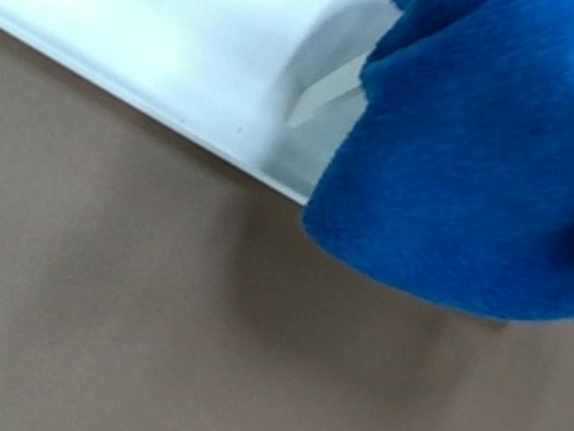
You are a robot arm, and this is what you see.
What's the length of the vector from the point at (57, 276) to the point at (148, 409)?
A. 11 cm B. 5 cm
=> B
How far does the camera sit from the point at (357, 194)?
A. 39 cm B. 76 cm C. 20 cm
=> C
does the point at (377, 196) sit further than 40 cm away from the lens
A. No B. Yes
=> A
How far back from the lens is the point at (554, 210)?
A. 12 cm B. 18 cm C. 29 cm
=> B
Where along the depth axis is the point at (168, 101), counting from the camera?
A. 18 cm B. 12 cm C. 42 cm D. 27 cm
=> D
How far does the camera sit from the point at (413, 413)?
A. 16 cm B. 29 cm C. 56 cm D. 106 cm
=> B
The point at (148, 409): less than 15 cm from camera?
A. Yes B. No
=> B
